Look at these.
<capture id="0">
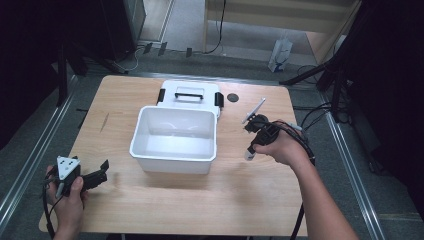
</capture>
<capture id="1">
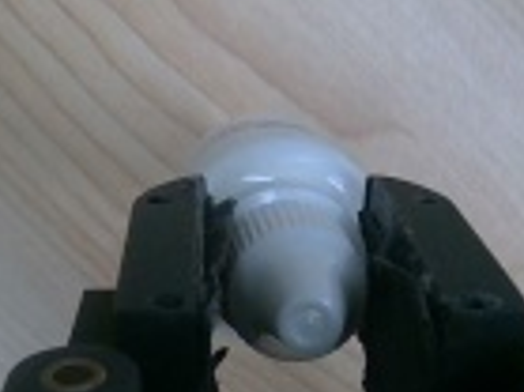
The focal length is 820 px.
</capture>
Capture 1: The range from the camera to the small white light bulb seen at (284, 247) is 9.9 cm.
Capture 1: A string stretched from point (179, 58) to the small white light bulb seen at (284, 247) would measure 10.8 cm.
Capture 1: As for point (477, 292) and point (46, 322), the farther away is point (46, 322).
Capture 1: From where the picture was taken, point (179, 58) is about 19.8 cm away.
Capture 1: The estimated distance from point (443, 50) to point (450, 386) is 13.7 cm.
